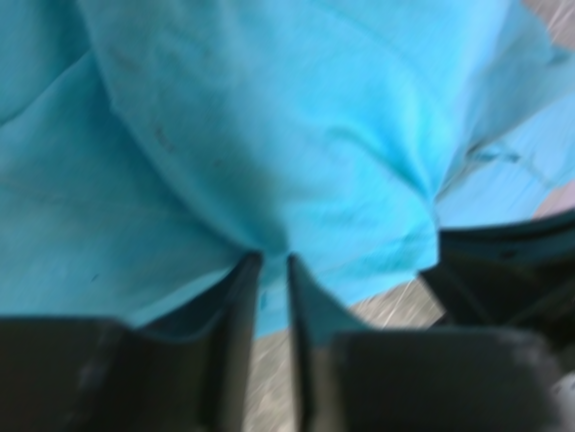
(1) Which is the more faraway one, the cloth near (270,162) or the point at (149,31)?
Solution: The cloth near (270,162).
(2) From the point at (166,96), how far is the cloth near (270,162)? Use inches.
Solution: 1.6 inches.
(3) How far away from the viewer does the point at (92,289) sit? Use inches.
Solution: 4.7 inches.
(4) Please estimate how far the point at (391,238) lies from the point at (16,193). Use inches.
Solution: 6.0 inches.
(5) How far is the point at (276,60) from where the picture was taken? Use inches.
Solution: 4.1 inches.
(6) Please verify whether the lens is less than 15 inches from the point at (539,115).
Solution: Yes.
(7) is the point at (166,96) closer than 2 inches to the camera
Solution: No.
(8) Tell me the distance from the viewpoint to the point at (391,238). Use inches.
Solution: 7.0 inches.
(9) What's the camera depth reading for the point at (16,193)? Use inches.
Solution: 3.5 inches.
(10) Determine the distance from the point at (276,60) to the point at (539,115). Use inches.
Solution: 11.7 inches.
